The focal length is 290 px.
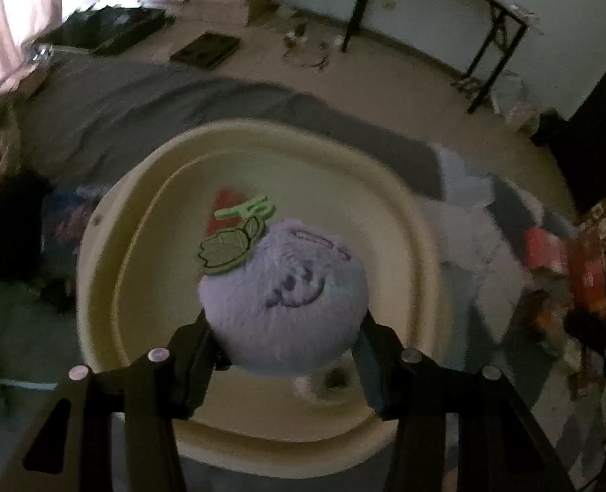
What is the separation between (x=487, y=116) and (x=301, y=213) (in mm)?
1909

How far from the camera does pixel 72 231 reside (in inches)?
6.93

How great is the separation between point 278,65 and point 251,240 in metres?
1.309

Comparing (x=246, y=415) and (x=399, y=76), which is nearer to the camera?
(x=246, y=415)

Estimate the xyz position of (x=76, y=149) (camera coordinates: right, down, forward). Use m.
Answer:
(-0.229, -0.095, 0.208)

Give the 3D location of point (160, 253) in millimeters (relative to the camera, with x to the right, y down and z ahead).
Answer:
(-105, 6, 191)

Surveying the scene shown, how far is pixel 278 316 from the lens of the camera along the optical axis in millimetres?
92

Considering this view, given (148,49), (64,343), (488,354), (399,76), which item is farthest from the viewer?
(399,76)

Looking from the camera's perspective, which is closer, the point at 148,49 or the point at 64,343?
the point at 64,343

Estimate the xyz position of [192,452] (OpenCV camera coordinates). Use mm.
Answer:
(-65, 129, 131)

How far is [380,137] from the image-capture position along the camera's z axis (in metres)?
0.303

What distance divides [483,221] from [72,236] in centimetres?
41.7

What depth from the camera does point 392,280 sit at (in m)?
0.230

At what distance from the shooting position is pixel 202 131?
20.9 cm

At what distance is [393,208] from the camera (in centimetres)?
23.9

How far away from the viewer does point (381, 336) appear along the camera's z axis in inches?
3.60

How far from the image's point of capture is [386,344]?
87 millimetres

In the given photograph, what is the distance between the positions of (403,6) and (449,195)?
1.785 meters

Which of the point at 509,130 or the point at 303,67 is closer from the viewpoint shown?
the point at 303,67

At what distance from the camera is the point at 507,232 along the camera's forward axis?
0.955 feet

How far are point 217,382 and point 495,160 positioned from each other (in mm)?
1669

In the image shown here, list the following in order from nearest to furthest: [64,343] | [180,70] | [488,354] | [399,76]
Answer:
[64,343] < [488,354] < [180,70] < [399,76]

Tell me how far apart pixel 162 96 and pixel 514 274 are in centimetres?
45.5
